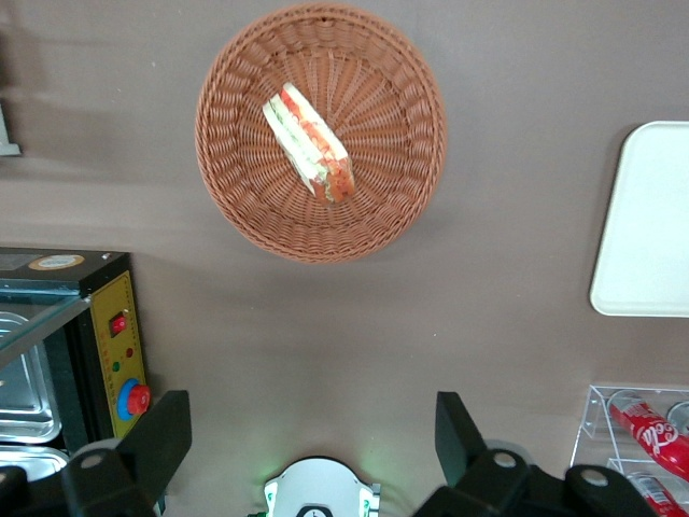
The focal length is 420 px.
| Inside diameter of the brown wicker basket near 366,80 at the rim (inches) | 11 in |
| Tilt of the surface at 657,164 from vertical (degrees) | 90° |
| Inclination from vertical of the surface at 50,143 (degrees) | 90° |
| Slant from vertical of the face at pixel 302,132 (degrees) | 42° |
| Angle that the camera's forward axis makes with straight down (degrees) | 19° |
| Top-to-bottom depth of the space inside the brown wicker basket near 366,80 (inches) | 2 in |
